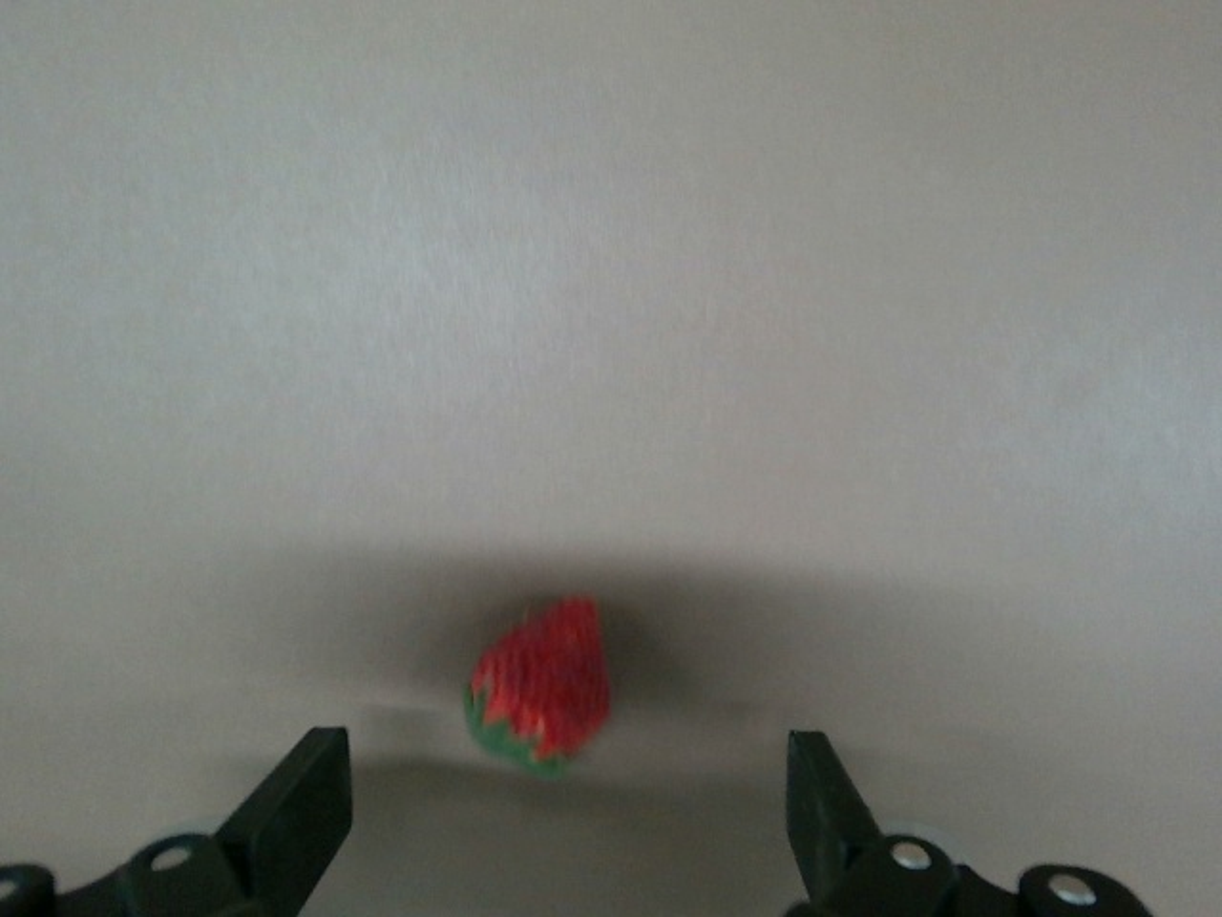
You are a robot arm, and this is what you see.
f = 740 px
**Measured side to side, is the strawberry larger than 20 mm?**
Yes

